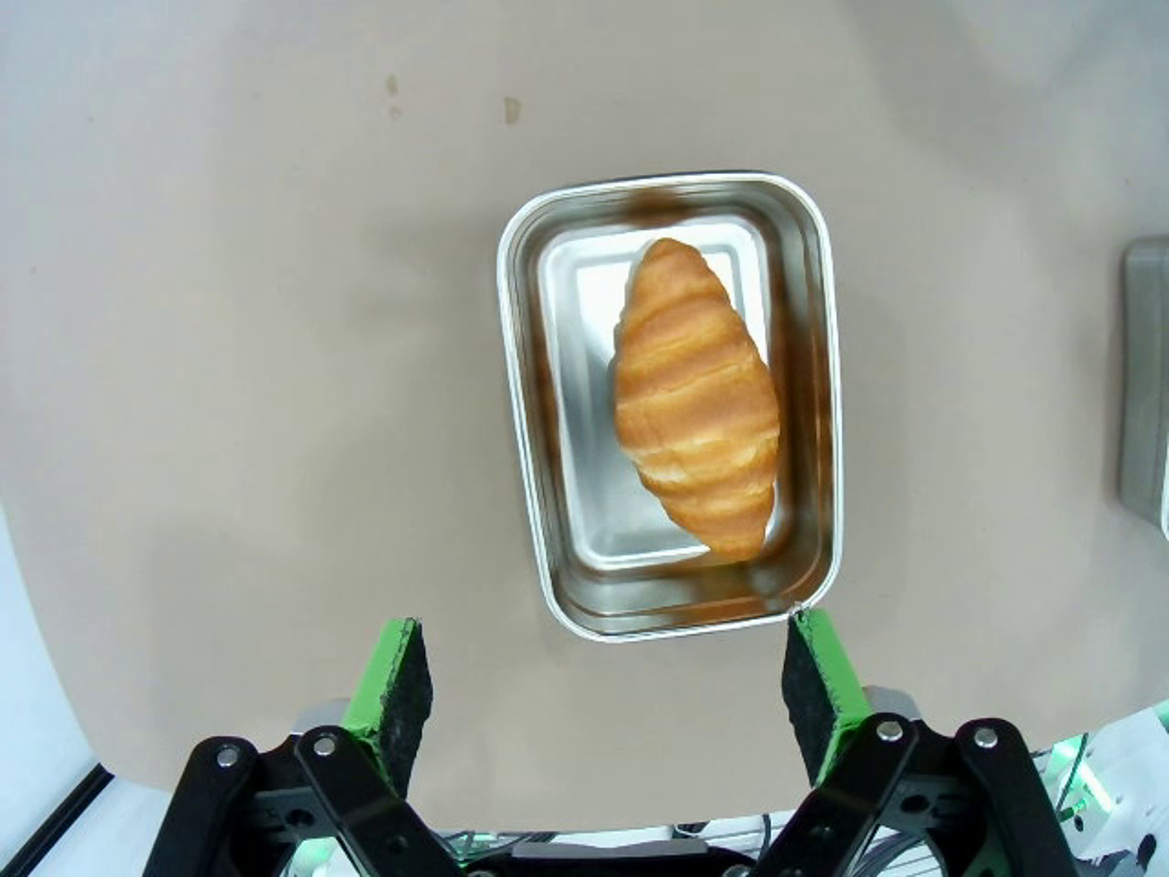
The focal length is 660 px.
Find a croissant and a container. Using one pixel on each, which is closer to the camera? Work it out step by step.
Croissant: at (696, 419), depth ≈ 25.8 cm
Container: at (627, 574), depth ≈ 32.3 cm
Depths: 25.8 < 32.3
Answer: croissant
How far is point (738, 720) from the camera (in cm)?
35.0
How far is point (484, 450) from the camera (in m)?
0.310
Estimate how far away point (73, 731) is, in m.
0.977
